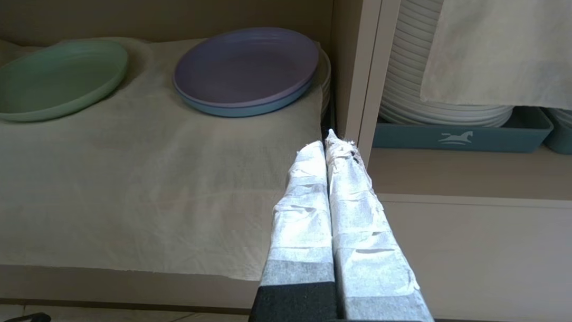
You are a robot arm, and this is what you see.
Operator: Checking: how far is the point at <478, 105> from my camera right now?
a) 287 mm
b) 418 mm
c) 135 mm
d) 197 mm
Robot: b) 418 mm
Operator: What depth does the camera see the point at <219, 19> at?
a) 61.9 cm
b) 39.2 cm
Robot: a) 61.9 cm
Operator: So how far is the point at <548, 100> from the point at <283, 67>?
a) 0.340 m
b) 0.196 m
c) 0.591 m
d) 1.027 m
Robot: a) 0.340 m
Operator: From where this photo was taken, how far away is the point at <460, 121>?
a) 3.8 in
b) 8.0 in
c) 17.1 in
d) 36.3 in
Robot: c) 17.1 in
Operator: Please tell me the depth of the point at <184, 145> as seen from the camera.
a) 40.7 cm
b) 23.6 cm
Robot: a) 40.7 cm
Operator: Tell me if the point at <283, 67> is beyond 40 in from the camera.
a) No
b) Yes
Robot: a) No
